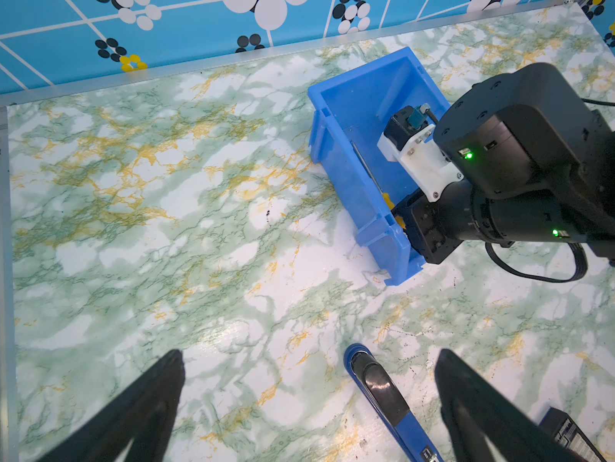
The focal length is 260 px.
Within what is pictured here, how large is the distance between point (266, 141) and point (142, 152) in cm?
17.7

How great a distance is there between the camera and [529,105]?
0.437 ft

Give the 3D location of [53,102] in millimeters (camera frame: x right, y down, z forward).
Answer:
(-366, -172, 360)

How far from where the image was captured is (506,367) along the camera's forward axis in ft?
1.188

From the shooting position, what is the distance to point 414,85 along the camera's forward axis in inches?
12.89

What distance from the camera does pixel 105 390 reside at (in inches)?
11.94

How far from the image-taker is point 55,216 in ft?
1.087

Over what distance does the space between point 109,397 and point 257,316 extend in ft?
0.592

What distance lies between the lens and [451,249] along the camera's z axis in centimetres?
27.0

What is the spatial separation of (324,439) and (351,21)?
0.615m

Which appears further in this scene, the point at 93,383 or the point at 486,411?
the point at 93,383

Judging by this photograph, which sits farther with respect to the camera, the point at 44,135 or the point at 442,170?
the point at 44,135

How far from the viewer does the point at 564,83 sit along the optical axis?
0.143 m

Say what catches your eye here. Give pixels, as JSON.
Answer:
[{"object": "bin wall", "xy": [346, 132]}]

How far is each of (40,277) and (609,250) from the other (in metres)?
0.529

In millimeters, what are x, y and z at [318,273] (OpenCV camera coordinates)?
(16, 53, 358)

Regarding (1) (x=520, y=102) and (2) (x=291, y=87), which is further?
(2) (x=291, y=87)

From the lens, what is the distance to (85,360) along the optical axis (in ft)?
1.004
